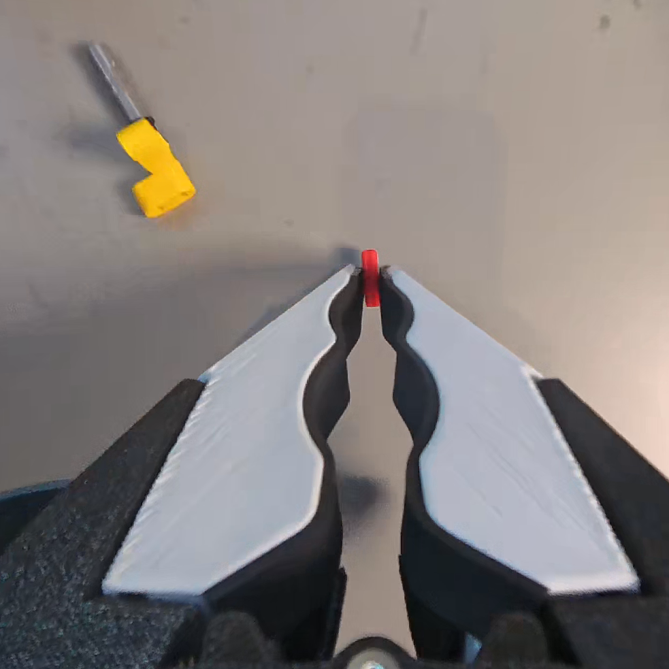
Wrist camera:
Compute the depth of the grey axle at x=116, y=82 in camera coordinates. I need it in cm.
Looks like 15.5 cm.
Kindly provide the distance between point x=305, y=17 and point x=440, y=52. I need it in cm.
The distance is about 4.1 cm.
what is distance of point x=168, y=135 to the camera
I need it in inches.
Close to 6.4 in.
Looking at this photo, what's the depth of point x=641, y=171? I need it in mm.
155 mm, roughly.
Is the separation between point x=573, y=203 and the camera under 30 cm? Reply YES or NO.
YES
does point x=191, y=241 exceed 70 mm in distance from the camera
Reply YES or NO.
YES
